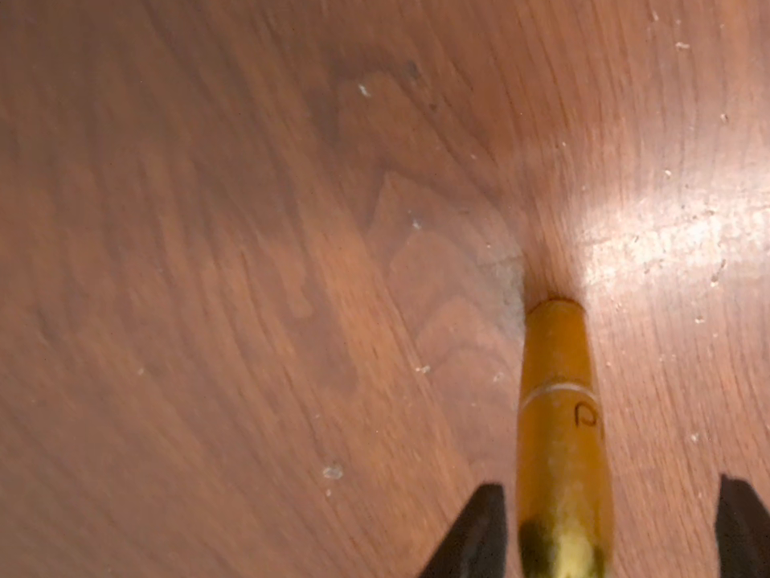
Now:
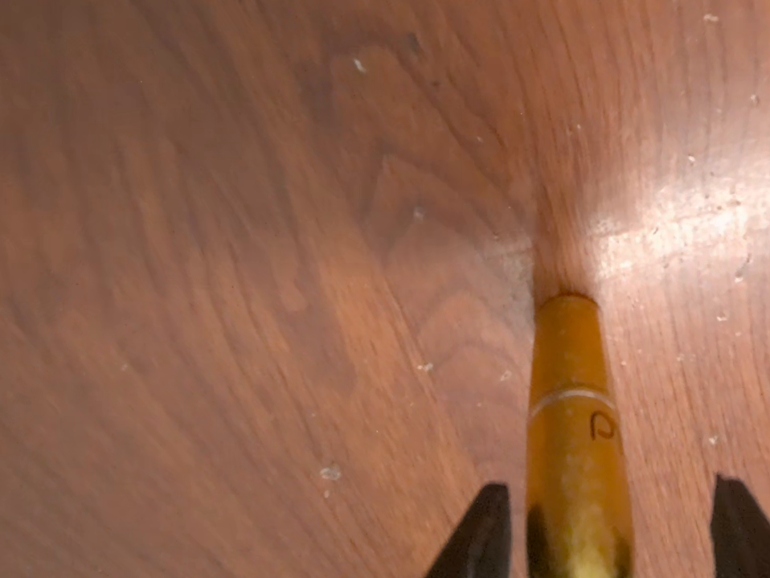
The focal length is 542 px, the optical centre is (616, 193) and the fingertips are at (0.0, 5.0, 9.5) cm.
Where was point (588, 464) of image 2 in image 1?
[572, 447]
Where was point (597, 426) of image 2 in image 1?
[581, 415]
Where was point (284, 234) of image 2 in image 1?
[293, 245]
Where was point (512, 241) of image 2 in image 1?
[503, 250]
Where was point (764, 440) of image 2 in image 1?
[743, 437]
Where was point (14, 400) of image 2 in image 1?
[36, 405]
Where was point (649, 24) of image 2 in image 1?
[627, 51]
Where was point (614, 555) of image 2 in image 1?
[594, 525]
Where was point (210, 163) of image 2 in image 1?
[225, 180]
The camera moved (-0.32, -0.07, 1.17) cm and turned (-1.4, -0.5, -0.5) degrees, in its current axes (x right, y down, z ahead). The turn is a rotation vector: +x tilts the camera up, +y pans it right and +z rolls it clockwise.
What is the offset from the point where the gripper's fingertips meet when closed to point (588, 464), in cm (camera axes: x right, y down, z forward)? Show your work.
Same point in image 1: (572, 447)
Lens distortion: small
Corrected for the turn = (572, 447) rotated by (1.4, 0.5, 0.5) degrees = (575, 430)
Disparity in y = 430 - 464 = -34 px
Pixels from centre = 430 - 193 = 237 px
Depth = (focal length · move down - pixels from centre · move ahead) / disparity = (542 · (-0.07) - 237 · 1.17) / (-34) = (-37.94 - 277.29) / (-34) = -315.23 / (-34) = 9.3 cm
Right of the camera ≈ -0.5 cm
Down from the camera ≈ 4.3 cm
Offset = (right, down, depth) - fingertips = (-0.5, 4.3, 9.3) - (0.0, 5.0, 9.5) = (-0.5, -0.7, -0.2) cm
Would closing now pinch that exact spot? yes
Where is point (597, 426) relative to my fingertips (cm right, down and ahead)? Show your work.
Same point in image 1: (581, 415)
Lens distortion: small
Corrected for the turn = (581, 415) rotated by (1.4, 0.5, 0.5) degrees = (584, 399)
Disparity in y = 399 - 426 = -27 px
Pixels from centre = 399 - 193 = 206 px
Depth = (focal length · move down - pixels from centre · move ahead) / disparity = (542 · (-0.07) - 206 · 1.17) / (-27) = (-37.94 - 241.02) / (-27) = -278.96 / (-27) = 10.3 cm
Right of the camera ≈ -0.4 cm
Down from the camera ≈ 4.1 cm
Offset = (right, down, depth) - fingertips = (-0.4, 4.1, 10.3) - (0.0, 5.0, 9.5) = (-0.4, -0.9, 0.8) cm
Would closing now pinch that exact spot? maybe
